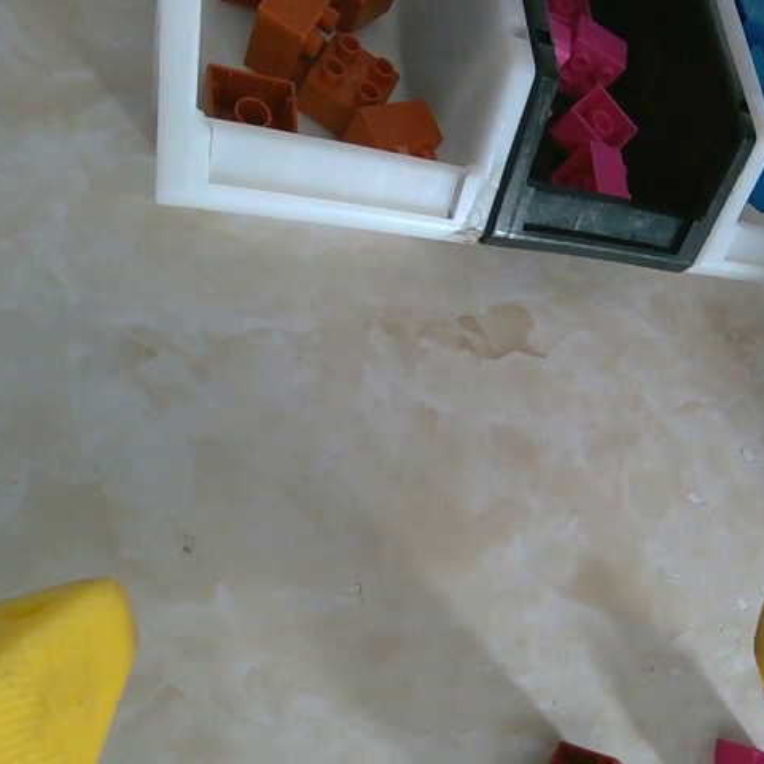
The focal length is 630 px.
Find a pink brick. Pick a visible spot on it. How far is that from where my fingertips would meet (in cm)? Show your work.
Where the fingertips would meet: pixel (445, 615), depth ≈ 9.4 cm
Pink brick: pixel (597, 62), depth ≈ 32.1 cm
Forward = object depth - fingertip depth = 32.1 - 9.4 = 22.7 cm
Right of the fingertips ≈ 8.1 cm
Down from the fingertips ≈ -20.2 cm
Straight-line distance = √(forward² + right² + down²) = √(22.7² + 8.1² + (-20.2)²) = 31.4 cm
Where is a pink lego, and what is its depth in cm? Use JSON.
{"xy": [594, 120], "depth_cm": 31.2}
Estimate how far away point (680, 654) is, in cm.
27.6
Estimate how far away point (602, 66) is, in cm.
32.1
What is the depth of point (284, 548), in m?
0.213
